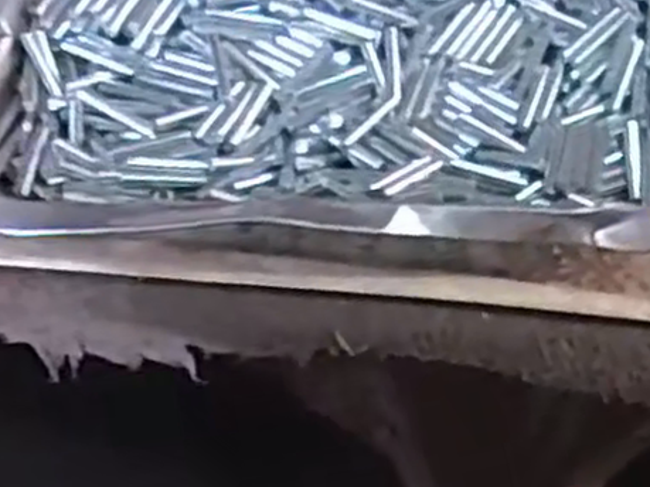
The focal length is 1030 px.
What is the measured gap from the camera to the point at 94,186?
1.151 ft

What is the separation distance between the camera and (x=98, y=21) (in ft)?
1.24

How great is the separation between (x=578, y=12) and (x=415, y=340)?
0.14 meters

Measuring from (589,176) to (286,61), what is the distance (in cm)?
11.4

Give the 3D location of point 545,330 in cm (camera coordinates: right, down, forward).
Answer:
(7.4, 2.9, 33.7)

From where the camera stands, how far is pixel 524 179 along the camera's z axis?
1.142ft

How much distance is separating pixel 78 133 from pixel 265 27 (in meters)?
0.07

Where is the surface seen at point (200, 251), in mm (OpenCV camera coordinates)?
(-41, 3, 353)

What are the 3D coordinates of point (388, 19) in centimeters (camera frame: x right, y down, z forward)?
(2.3, -8.0, 36.9)

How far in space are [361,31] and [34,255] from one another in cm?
13.6

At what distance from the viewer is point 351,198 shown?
335mm

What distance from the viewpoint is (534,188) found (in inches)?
13.56

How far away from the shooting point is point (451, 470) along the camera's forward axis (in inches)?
32.59

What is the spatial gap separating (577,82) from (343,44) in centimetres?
8.5

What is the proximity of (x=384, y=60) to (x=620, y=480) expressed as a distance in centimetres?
51.3

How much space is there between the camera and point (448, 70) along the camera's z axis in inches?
14.55

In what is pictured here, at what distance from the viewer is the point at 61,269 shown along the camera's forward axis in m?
0.35

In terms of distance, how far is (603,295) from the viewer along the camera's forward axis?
0.34 m
